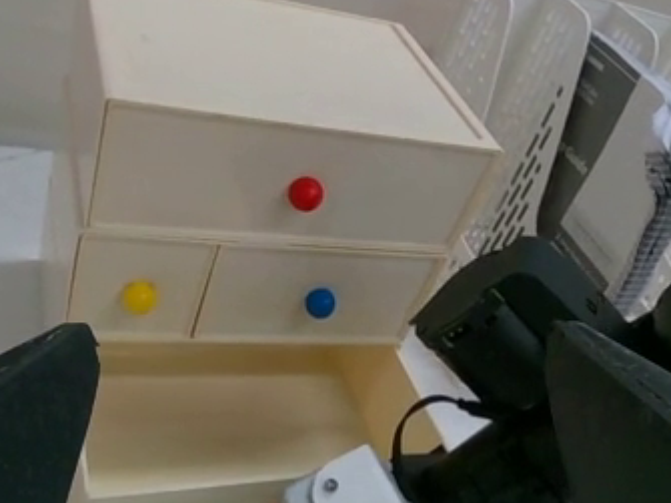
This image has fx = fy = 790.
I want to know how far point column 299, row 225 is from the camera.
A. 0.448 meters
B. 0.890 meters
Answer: A
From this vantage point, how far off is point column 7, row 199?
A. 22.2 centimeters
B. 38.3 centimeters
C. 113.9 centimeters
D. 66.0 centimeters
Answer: D
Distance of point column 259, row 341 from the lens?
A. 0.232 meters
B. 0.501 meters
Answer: B
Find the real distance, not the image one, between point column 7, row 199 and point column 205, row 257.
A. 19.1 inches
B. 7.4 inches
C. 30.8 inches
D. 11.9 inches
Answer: D
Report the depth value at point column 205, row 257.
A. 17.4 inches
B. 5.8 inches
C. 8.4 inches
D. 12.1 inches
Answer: A
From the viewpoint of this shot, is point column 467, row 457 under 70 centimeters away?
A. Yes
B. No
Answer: A
